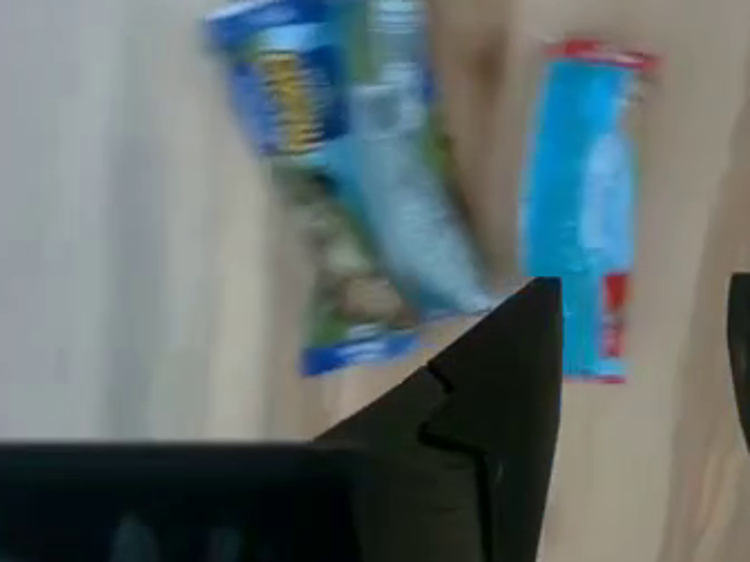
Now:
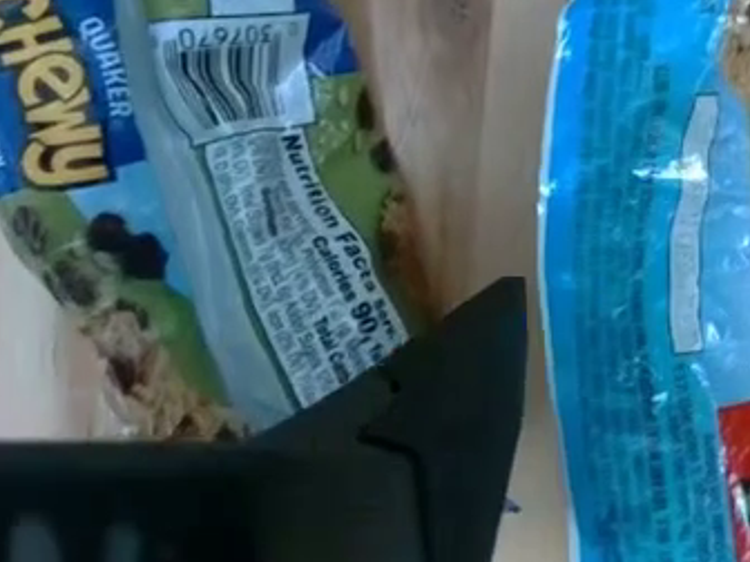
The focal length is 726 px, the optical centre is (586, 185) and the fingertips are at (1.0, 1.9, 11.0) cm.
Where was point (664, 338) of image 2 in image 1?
[580, 240]
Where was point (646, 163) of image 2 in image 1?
[578, 160]
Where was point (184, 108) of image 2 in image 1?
[366, 123]
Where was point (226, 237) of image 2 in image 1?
[382, 186]
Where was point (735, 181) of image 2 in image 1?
[620, 172]
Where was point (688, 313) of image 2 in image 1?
[592, 228]
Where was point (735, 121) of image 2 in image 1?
[622, 145]
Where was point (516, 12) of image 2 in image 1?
[517, 72]
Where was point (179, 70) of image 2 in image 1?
[367, 107]
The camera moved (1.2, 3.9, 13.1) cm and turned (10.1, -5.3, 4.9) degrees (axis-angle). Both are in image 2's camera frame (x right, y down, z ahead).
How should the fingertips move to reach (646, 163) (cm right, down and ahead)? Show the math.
In image 1: (578, 160)
Lens distortion: small
Without the rotation = (578, 160) rotated by (-10.1, 5.3, -4.9) degrees = (649, 287)
Shift in y = 287 - 163 = 124 px
Pixels from centre = 287 - 185 = 102 px
Depth = (focal length × move down - pixels from centre × move ahead) / shift = (726 × 3.9 - 102 × 13.1) / 124 = (2831.4 - 1336.2) / 124 = 1495.2 / 124 = 12.1 cm
Right of the camera = (x - centre x) × depth / focal length = (646 - 586) × 12.1 / 726 = 1.0 cm
Down from the camera = (y - centre y) × depth / focal length = (163 - 185) × 12.1 / 726 = -0.4 cm
From the fingertips = (right, down, depth) - fingertips = (1.0, -0.4, 12.1) - (1.0, 1.9, 11.0) = (0.0, -2.3, 1.1) cm
If I closed now, would that point be between the fingertips? no
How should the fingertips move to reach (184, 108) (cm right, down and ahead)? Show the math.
In image 1: (366, 123)
Lens distortion: small
Without the rotation = (366, 123) rotated by (-10.1, 5.3, -4.9) degrees = (438, 267)
Shift in x = 438 - 184 = 254 px
Pixels from centre = 438 - 586 = -148 px
Depth = (focal length × move right - pixels from centre × move ahead) / shift = (726 × 1.2 - (-148) × 13.1) / 254 = (871.2 - (-1938.8)) / 254 = 2810 / 254 = 11.1 cm
Right of the camera = (x - centre x) × depth / focal length = (184 - 586) × 11.1 / 726 = -6.1 cm
Down from the camera = (y - centre y) × depth / focal length = (108 - 185) × 11.1 / 726 = -1.2 cm
From the fingertips = (right, down, depth) - fingertips = (-6.1, -1.2, 11.1) - (1.0, 1.9, 11.0) = (-7.1, -3.1, 0.1) cm
If I closed now, would that point be between the fingertips? no
